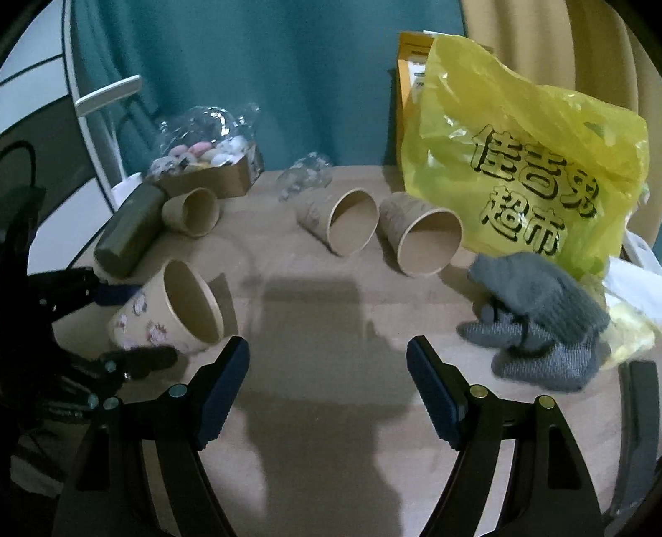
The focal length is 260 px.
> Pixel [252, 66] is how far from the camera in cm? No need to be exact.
Approximately 36 centimeters.
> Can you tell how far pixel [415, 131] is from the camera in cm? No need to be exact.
I'd say 27 centimeters.
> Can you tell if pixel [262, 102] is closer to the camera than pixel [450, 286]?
No.
